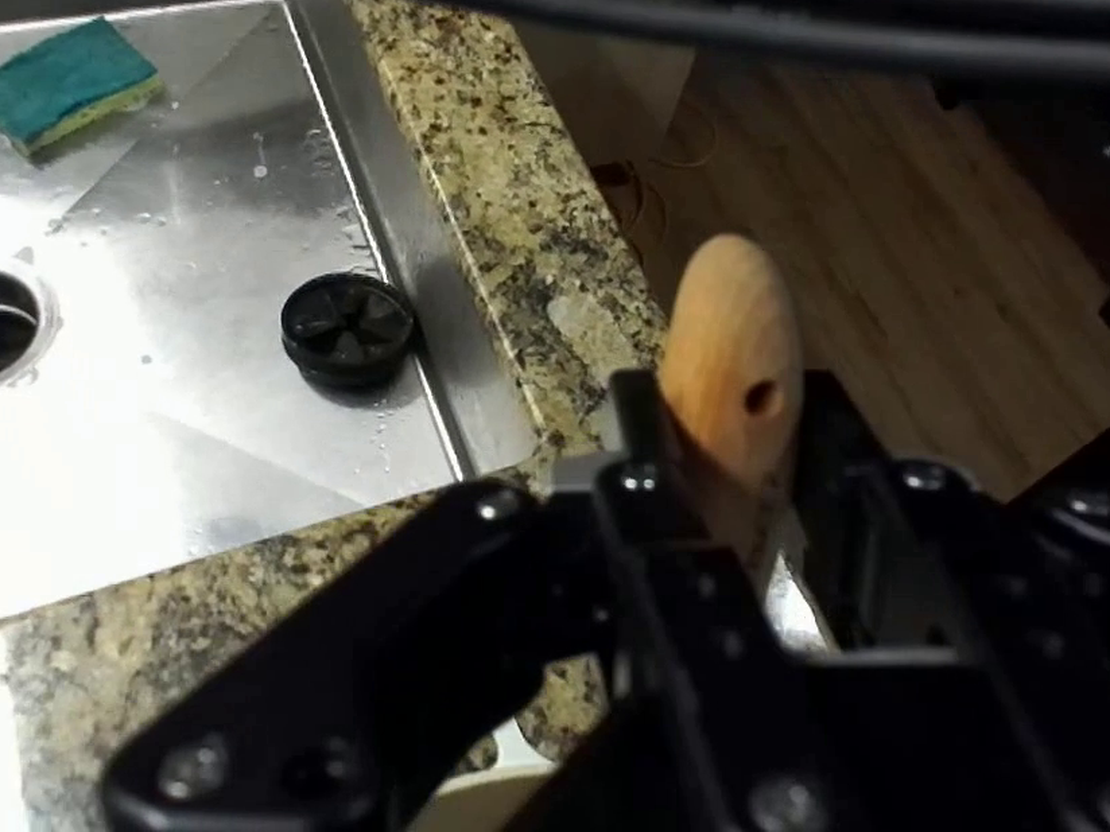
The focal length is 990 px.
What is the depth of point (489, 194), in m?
0.545
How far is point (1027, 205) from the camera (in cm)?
185.6
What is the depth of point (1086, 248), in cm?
182.1
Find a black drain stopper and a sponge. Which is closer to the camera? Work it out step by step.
Black drain stopper: pixel (349, 329), depth ≈ 63.9 cm
Sponge: pixel (61, 77), depth ≈ 71.1 cm
Depths: 63.9 < 71.1
Answer: black drain stopper
